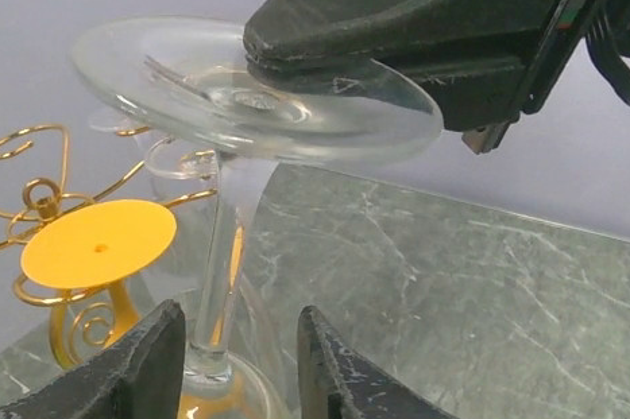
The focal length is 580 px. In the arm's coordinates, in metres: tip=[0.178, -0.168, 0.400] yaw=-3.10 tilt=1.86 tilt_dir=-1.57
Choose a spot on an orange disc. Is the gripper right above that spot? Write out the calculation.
Orange disc: at (97, 243)
Going straight down, the gripper lands at: (241, 316)
Error right in the image ~ -0.083 m
Error up in the image ~ 0.121 m
Image right, in the arm's axes = (cos(yaw), sin(yaw)) = (cos(-3.10), sin(-3.10)) = (-0.999, -0.042)
Image up, in the arm's axes = (-sin(yaw), cos(yaw)) = (0.042, -0.999)
Move = error right * image right + error up * image up = -0.083 * (-0.999, -0.042) + 0.121 * (0.042, -0.999) = (0.088, -0.117) m
New position = tip + move = (0.178, -0.168) + (0.088, -0.117) = (0.266, -0.285) m
Distance to move = sqrt(0.088**2 + (-0.117)**2) = 0.146 m
Lined up (within 0.02 m)? 0.146 >= 0.02, so no
